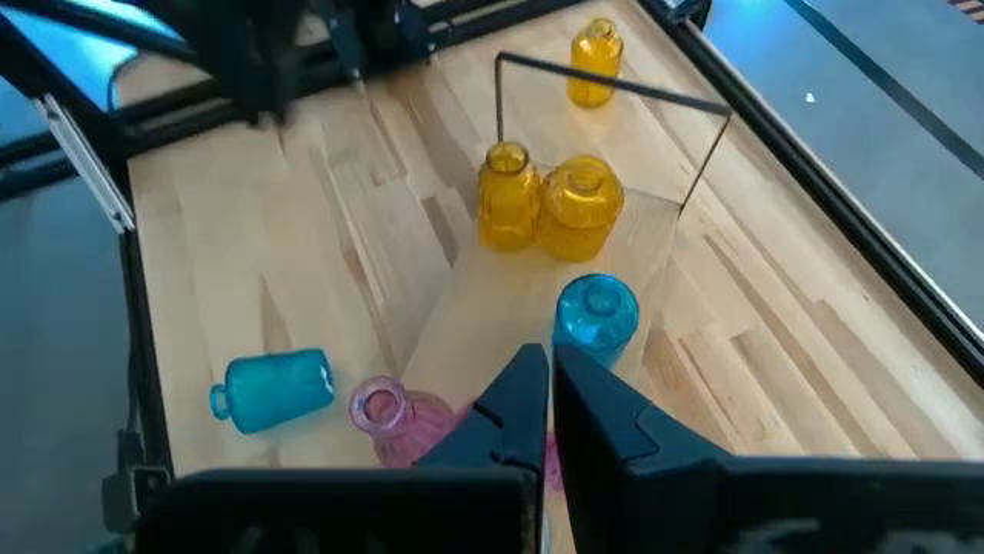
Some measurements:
- width check, the yellow vase seen at [508, 176] vs 3.6 cm: is it wider
(Y/N)
= Y
- Please tell me the depth of the yellow vase seen at [508, 176] as seen from the camera. I need it in centimetres. Just the number.
= 41.4
